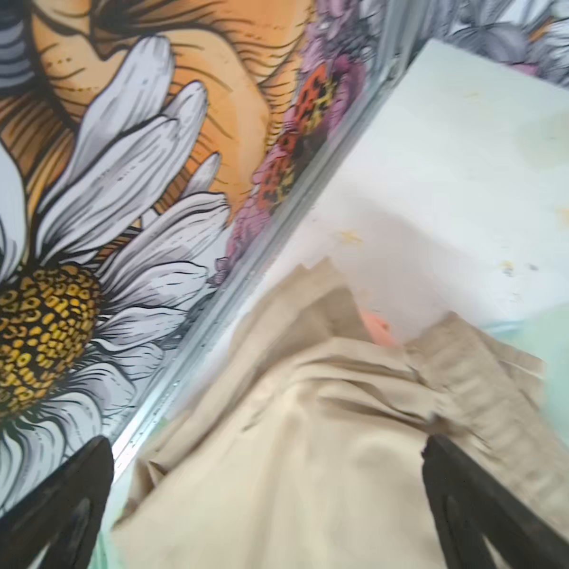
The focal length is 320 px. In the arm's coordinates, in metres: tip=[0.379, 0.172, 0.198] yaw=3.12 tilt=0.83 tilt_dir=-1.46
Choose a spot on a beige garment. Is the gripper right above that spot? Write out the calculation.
Beige garment: pixel (279, 479)
Spot straight below the gripper: (292, 430)
Gap right in the image ≈ -0.009 m
Gap up in the image ≈ -0.026 m
Image right, in the arm's axes = (cos(yaw), sin(yaw)) = (cos(3.12), sin(3.12)) = (-1.000, 0.022)
Image up, in the arm's axes = (-sin(yaw), cos(yaw)) = (-0.022, -1.000)
Move = gap right × image right + gap up × image up = -0.009 × (-1.000, 0.022) + (-0.026) × (-0.022, -1.000) = (0.010, 0.026) m
New position = tip + move = (0.379, 0.172) + (0.010, 0.026) = (0.389, 0.198) m
Length of the move = √(0.010² + 0.026²) = 0.028 m
Lined up (within 0.02 m)? 0.028 ≥ 0.02, so no
